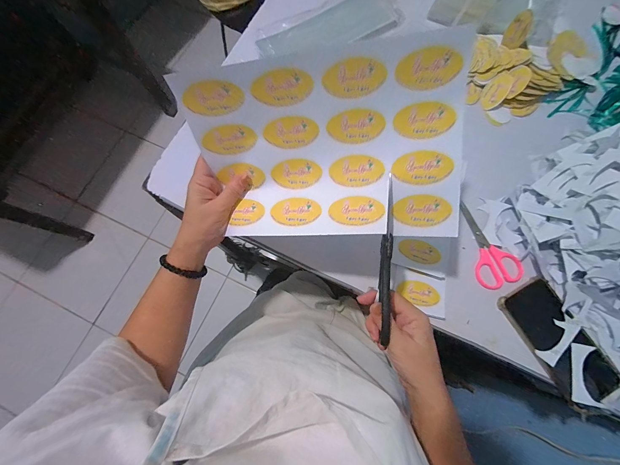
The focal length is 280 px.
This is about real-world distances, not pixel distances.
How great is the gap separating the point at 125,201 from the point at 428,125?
157.4 cm

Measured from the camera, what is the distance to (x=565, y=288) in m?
0.41

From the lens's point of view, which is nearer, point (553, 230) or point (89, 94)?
point (553, 230)

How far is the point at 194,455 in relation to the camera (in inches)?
7.78

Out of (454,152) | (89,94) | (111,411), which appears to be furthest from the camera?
(89,94)

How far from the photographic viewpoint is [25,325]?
1302 millimetres

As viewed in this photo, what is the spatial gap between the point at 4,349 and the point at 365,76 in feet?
6.11

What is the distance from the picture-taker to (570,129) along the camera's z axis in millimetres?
493

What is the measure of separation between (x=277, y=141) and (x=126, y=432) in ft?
0.96

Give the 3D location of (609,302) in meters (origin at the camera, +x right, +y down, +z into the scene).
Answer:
(0.426, 0.099, 0.402)

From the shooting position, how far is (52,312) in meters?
1.35

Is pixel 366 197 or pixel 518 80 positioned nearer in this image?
pixel 366 197

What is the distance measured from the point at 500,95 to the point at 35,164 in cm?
165.3

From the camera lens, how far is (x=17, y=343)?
4.238 feet

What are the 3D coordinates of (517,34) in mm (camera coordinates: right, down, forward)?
(375, -356, 509)

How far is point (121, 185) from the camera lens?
1.42m

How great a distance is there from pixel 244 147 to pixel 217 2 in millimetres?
737

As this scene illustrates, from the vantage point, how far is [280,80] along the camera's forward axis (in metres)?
0.29

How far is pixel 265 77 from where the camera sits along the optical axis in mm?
281

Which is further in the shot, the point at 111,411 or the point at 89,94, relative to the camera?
the point at 89,94

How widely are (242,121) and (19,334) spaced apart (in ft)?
5.58

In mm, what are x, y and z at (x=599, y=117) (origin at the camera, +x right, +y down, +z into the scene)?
(516, -205, 503)

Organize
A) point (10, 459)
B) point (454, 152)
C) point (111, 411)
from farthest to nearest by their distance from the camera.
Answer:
1. point (454, 152)
2. point (111, 411)
3. point (10, 459)
